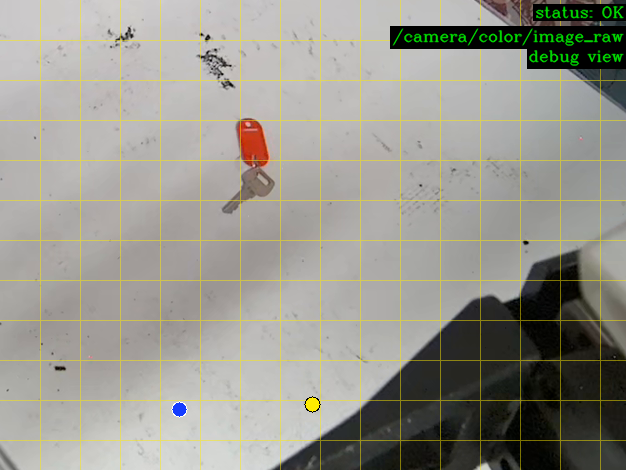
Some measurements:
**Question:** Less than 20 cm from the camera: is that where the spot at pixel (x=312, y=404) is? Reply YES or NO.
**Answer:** NO

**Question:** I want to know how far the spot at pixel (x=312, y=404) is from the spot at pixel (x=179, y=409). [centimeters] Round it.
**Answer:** About 9 cm

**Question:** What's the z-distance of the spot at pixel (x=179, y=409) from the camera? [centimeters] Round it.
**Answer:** About 43 cm

